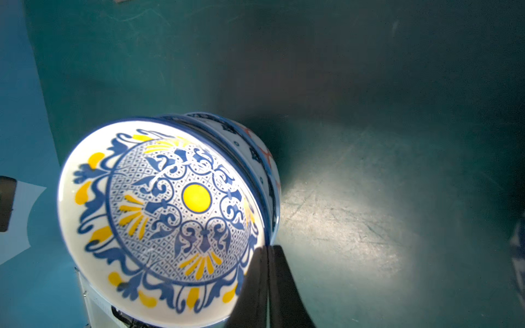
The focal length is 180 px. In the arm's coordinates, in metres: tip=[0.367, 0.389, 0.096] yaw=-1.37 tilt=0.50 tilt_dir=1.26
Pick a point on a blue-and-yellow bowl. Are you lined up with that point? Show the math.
Blue-and-yellow bowl: pixel (164, 216)
Where the gripper would land: (307, 198)
Offset right in the picture: about -0.096 m
Offset up in the picture: about -0.005 m
Picture right, in the arm's axes = (cos(yaw), sin(yaw)) = (cos(-1.37), sin(-1.37)) = (0.199, -0.980)
Picture up, in the arm's axes = (-sin(yaw), cos(yaw)) = (0.980, 0.199)
Move = offset right * picture right + offset up * picture up = -0.096 * (0.199, -0.980) + (-0.005) * (0.980, 0.199) = (-0.024, 0.093) m
Goal = tip + move = (0.367, 0.389) + (-0.024, 0.093) = (0.343, 0.482) m
Distance to move = sqrt((-0.024)^2 + 0.093^2) = 0.096 m
Lined up (within 0.02 m)? 0.096 >= 0.02, so no
